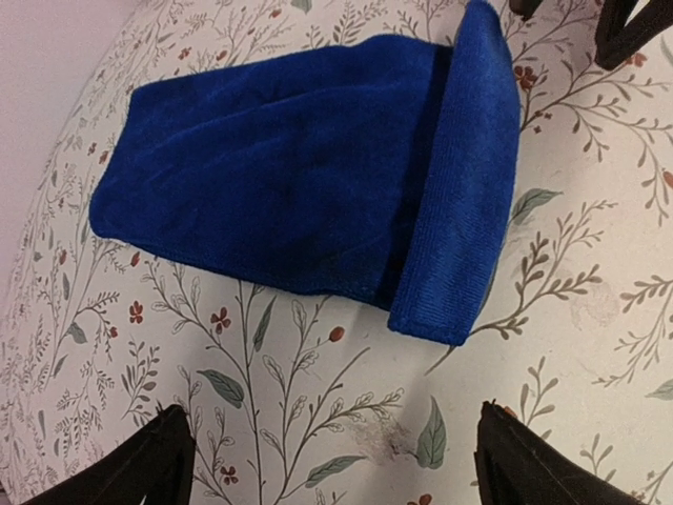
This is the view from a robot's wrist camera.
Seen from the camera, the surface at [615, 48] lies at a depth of 4.3 inches.
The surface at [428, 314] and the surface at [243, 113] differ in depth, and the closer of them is the surface at [428, 314].
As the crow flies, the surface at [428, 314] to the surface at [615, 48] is 5.8 inches.
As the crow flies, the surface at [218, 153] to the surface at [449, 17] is 6.5 inches.
